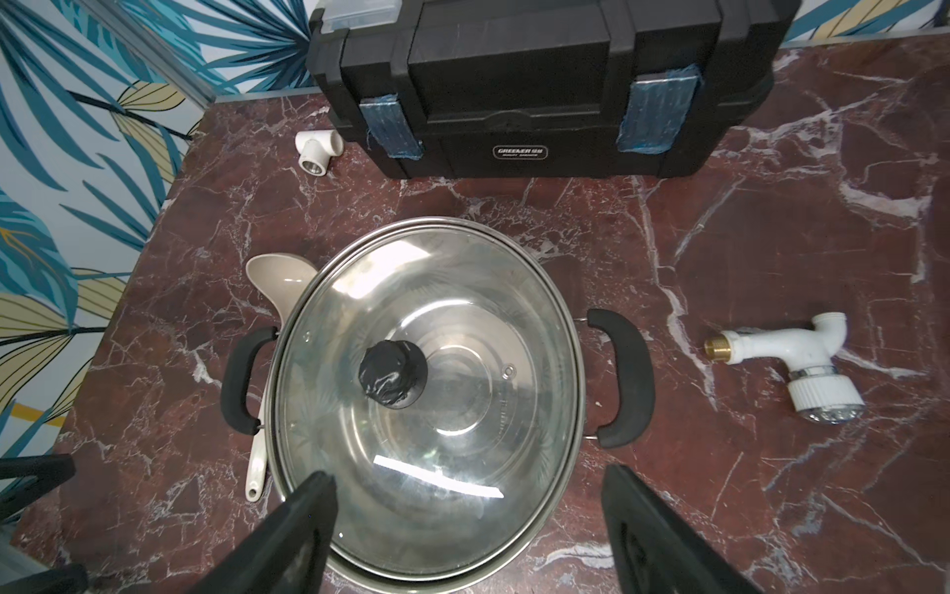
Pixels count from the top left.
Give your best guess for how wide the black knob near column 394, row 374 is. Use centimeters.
The real-world width of the black knob near column 394, row 374 is close to 4.6 centimeters.

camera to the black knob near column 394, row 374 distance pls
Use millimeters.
Along the camera's viewing axis, the black knob near column 394, row 374 is 217 millimeters out.

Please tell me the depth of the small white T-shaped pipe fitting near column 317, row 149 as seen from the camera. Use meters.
The small white T-shaped pipe fitting near column 317, row 149 has a depth from the camera of 0.488 meters.

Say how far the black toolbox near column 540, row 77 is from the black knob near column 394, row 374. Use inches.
The Euclidean distance from the black toolbox near column 540, row 77 to the black knob near column 394, row 374 measures 10.0 inches.

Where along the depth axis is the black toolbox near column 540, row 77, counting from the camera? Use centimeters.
The z-distance from the camera to the black toolbox near column 540, row 77 is 28.2 centimeters.

